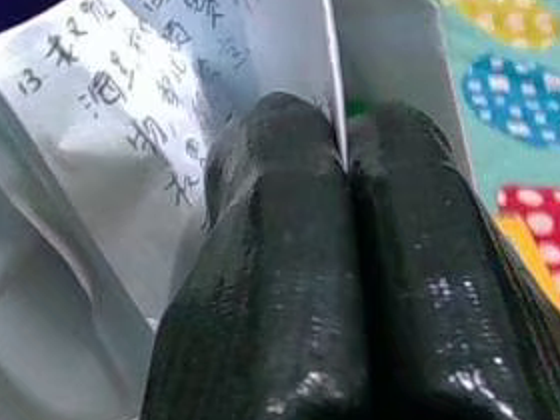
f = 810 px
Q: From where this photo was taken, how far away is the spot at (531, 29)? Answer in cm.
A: Around 85.0 cm
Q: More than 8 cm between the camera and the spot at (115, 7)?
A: Yep
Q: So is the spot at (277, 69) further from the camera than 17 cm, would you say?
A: Nope
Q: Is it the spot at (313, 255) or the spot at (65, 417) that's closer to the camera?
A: The spot at (313, 255)
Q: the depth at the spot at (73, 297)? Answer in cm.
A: Around 11.9 cm
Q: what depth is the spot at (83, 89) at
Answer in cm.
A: Around 11.2 cm
